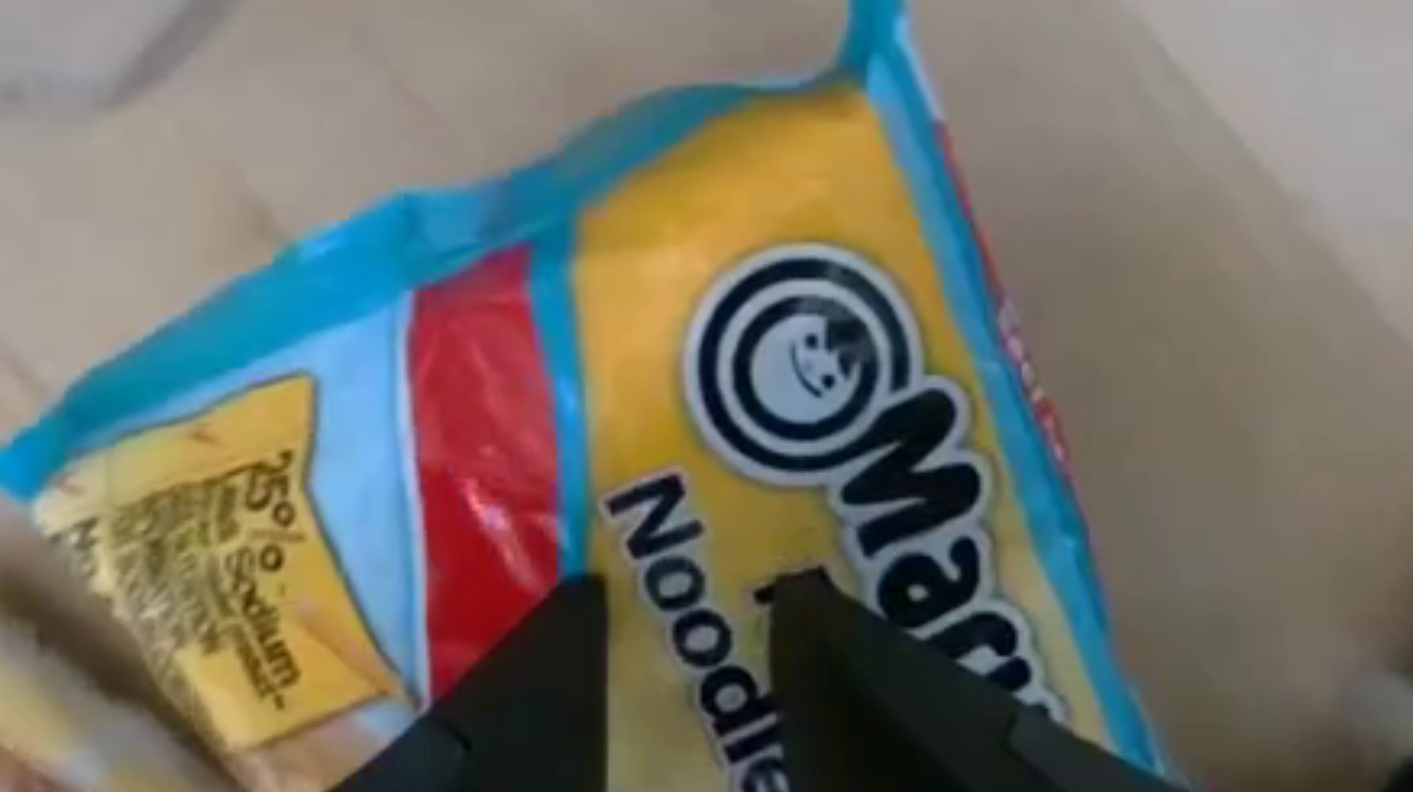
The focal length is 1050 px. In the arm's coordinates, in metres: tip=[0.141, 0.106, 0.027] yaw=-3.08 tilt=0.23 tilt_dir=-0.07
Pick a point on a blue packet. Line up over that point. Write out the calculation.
Blue packet: at (835, 470)
Where the gripper would land: (704, 616)
Offset right in the picture ~ 0.012 m
Offset up in the picture ~ 0.017 m
Picture right, in the arm's axes = (cos(yaw), sin(yaw)) = (cos(-3.08), sin(-3.08)) = (-0.998, -0.062)
Picture up, in the arm's axes = (-sin(yaw), cos(yaw)) = (0.062, -0.998)
Move = offset right * picture right + offset up * picture up = 0.012 * (-0.998, -0.062) + 0.017 * (0.062, -0.998) = (-0.011, -0.018) m
Target = tip + move = (0.141, 0.106) + (-0.011, -0.018) = (0.130, 0.088) m
Length of the move = sqrt((-0.011)**2 + (-0.018)**2) = 0.021 m
Lined up to begin with (within 0.02 m)? 0.021 >= 0.02, so no
